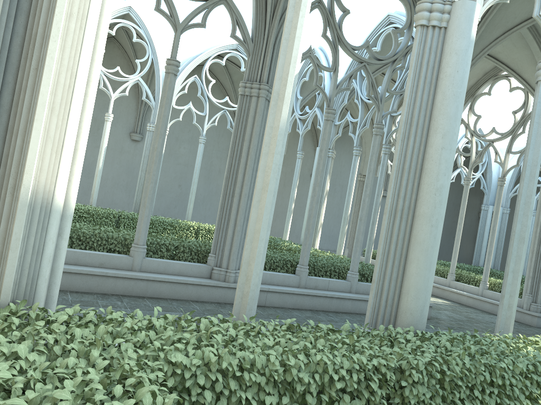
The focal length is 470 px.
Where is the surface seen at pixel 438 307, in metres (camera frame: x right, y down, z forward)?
(4.59, 2.88, 12.78)

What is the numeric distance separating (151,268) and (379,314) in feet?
15.6

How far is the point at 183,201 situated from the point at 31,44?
18526 millimetres

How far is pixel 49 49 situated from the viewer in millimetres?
2893

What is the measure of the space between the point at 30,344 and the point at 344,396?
1.92 metres

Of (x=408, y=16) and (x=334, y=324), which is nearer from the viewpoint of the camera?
(x=334, y=324)

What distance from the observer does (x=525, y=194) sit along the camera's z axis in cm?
542

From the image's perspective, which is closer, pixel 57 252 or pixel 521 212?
pixel 57 252

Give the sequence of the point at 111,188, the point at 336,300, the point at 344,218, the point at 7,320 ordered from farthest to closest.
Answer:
the point at 111,188 > the point at 344,218 > the point at 336,300 > the point at 7,320

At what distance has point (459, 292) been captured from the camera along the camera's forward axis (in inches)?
576

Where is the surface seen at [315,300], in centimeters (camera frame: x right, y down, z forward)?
(90, 195, 929)

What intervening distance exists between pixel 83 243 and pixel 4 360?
6109 millimetres

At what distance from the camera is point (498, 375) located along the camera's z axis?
12.2ft

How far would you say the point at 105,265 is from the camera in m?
7.78

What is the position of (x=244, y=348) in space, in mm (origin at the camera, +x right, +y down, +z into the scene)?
(-166, 949, 3042)

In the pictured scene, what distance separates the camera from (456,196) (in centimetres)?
2882

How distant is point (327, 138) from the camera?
954 centimetres

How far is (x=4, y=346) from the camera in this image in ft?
7.28

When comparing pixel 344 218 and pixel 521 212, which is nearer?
pixel 521 212

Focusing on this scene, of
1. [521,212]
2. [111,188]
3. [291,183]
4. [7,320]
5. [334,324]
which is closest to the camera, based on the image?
[7,320]

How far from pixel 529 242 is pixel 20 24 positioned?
2396 cm

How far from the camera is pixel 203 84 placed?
55.9ft

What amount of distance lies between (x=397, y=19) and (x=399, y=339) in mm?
11081
